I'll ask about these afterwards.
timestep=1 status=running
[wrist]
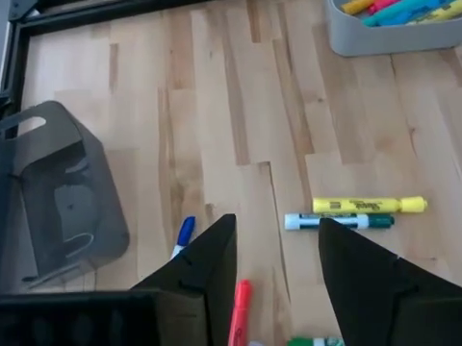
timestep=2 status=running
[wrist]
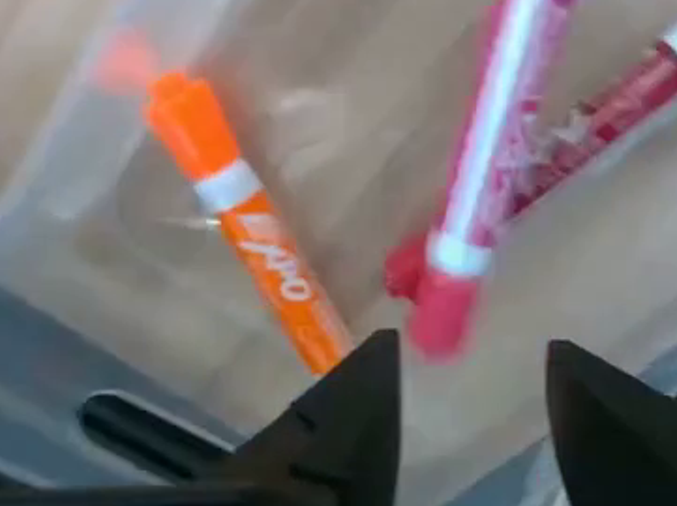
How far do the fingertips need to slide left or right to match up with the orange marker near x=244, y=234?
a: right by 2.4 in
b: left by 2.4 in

b

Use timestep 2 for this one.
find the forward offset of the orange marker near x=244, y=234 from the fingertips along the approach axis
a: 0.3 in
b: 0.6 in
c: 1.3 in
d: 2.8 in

d

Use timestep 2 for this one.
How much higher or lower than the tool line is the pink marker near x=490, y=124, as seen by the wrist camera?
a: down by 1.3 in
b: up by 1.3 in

b

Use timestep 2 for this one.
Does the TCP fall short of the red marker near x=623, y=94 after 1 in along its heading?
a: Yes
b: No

a

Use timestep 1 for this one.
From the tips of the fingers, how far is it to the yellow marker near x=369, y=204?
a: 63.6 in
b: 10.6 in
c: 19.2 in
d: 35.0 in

b

